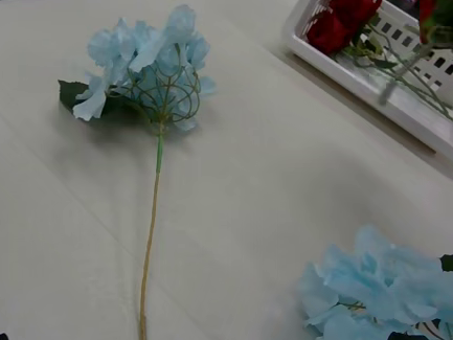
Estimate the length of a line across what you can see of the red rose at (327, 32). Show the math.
True size ≈ 7.2 cm
Opposite edges: (313, 24), (347, 44)
Apparent size = √((347 − 313)² + (44 − 24)²) = 39 px
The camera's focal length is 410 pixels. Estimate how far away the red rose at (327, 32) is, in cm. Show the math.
Distance = focal length × true size / apparent size = 410 × 7.2 / 39 = 75.7 cm
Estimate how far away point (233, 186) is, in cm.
42.6
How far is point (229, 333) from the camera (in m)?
0.307
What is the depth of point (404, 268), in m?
0.276
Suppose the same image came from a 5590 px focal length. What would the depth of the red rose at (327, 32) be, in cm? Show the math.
Distance = focal length × true size / apparent size = 5590 × 7.2 / 39 = 1032.0 cm
